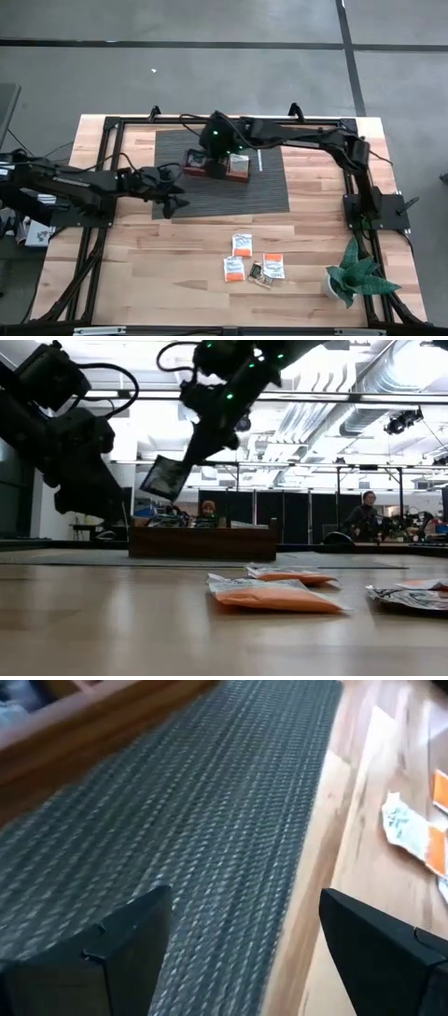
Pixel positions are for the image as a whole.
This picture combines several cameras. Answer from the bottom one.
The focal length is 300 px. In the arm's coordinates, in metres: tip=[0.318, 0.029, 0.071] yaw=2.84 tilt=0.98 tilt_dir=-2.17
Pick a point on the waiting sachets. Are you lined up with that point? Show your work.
Waiting sachets: pixel (436, 851)
Going straight down, the gripper lands at: (195, 947)
Offset right in the image ≈ 0.232 m
Offset up in the image ≈ 0.111 m
Image right, in the arm's axes = (cos(yaw), sin(yaw)) = (cos(2.84), sin(2.84)) = (-0.955, 0.297)
Image up, in the arm's axes = (-sin(yaw), cos(yaw)) = (-0.297, -0.955)
Move = offset right × image right + offset up × image up = 0.232 × (-0.955, 0.297) + 0.111 × (-0.297, -0.955) = (-0.255, -0.037) m
Target = tip + move = (0.318, 0.029) + (-0.255, -0.037) = (0.063, -0.008) m
Distance to move = √((-0.255)² + (-0.037)²) = 0.258 m
Lined up (within 0.02 m)? 0.258 ≥ 0.02, so no
